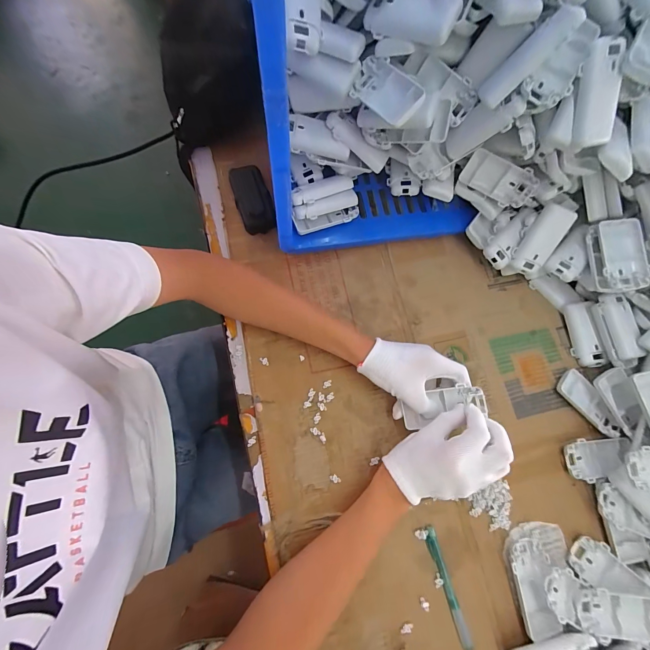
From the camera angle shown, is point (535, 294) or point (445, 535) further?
point (535, 294)

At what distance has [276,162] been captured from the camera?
0.938 ft

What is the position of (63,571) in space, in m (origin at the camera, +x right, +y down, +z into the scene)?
(-0.200, 0.189, 0.233)

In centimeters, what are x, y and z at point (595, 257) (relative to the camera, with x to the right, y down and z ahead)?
(36.2, -9.1, 40.9)

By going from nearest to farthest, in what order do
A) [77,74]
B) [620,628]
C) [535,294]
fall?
1. [620,628]
2. [535,294]
3. [77,74]

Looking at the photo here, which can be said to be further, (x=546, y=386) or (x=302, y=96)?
(x=546, y=386)

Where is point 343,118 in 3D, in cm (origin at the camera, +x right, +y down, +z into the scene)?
(2.4, -27.1, 40.1)

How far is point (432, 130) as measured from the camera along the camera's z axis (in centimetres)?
35.4

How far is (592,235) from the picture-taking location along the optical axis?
41.5cm

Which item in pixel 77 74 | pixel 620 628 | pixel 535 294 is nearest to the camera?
pixel 620 628

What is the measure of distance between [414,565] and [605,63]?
1.872 ft

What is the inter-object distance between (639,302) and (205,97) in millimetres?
704

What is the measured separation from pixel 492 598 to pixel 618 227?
1.621ft

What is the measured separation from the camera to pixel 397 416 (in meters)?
0.388

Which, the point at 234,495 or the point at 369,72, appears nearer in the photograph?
the point at 369,72

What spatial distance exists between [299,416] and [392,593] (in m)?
0.226

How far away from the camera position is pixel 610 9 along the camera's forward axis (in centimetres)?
30.3

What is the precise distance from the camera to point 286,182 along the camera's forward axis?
12.35 inches

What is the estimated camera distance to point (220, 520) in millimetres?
506

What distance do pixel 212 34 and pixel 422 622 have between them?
0.832 m

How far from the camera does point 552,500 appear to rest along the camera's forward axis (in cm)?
39.4

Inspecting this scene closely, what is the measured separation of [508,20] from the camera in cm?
29.7

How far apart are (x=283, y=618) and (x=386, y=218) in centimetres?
49.6
